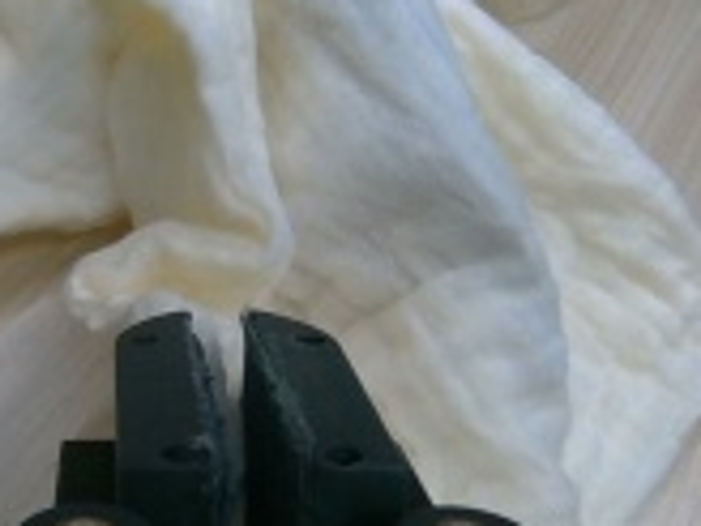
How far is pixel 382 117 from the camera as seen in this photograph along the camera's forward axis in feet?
0.405

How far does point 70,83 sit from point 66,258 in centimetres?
3.0

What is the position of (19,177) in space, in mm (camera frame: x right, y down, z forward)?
(-54, -15, 147)

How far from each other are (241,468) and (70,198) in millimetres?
73

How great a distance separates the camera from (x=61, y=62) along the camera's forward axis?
0.498 feet

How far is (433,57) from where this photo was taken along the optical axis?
12.7cm

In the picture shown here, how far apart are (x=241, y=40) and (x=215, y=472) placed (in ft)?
0.216

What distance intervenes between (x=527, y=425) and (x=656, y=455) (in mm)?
57

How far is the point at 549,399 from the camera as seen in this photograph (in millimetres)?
119

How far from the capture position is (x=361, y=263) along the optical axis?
126 mm

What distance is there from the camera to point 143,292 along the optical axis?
13.0 cm

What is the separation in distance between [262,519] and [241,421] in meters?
0.015

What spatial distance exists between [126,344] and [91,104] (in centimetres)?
6.7

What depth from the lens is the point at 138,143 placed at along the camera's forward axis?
0.138 m

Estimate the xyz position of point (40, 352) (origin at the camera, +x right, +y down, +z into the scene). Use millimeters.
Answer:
(-51, 15, 146)

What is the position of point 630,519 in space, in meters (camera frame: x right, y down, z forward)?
(0.043, 0.041, 0.159)

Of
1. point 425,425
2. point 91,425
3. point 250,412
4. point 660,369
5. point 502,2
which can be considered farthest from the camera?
point 502,2

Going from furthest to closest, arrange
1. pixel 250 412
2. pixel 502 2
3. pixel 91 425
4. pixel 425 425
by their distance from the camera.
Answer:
1. pixel 502 2
2. pixel 91 425
3. pixel 425 425
4. pixel 250 412

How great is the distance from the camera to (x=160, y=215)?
13.7cm

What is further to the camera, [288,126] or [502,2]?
[502,2]

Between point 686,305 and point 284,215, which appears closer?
point 284,215

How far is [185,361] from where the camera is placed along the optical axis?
0.303 feet

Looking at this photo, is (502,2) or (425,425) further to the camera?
(502,2)
